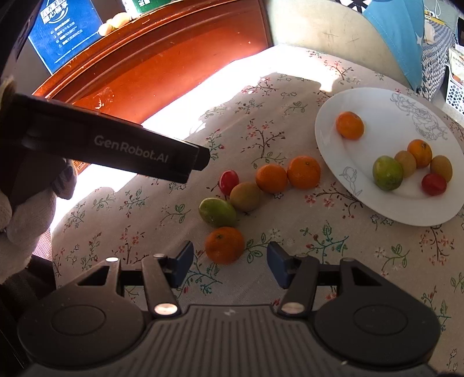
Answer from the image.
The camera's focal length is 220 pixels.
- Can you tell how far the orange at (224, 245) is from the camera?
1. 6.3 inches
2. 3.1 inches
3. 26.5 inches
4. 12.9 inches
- 1
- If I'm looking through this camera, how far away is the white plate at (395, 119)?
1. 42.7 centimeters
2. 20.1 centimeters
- 2
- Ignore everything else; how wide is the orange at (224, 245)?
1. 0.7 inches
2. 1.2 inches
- 2
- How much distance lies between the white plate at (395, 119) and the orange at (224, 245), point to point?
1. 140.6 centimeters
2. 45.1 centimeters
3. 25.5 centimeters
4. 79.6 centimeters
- 3
